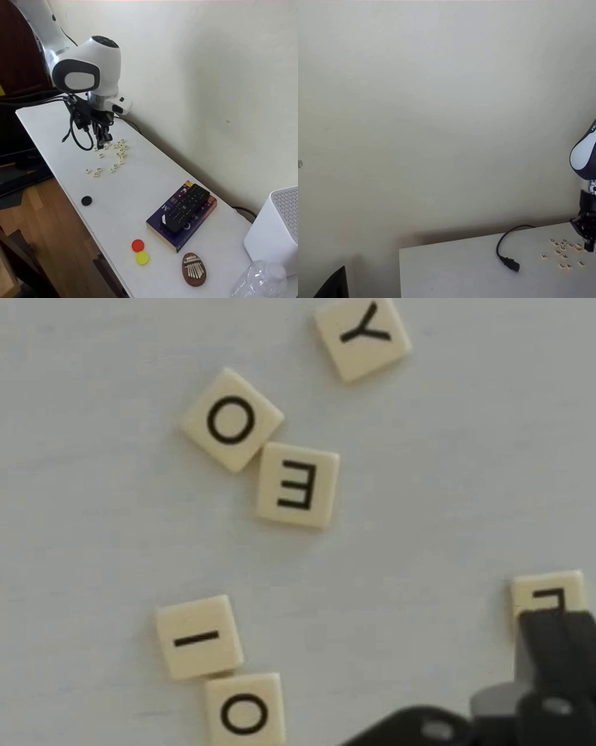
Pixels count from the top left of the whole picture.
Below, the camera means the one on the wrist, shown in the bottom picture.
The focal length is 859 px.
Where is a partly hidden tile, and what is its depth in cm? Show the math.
Pixel: (549, 581)
Edge pixels: (509, 601), (585, 588)
Size in the image = √((585 - 509)² + (601 - 588)²) = 77 px
Physical size ≈ 2.0 cm
Distance from the camera = focal length × physical size / size in the image = 859 × 2.0 / 77 = 22.3 cm
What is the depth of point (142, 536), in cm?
21.1
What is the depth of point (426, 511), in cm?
21.6
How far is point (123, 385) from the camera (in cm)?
20.6
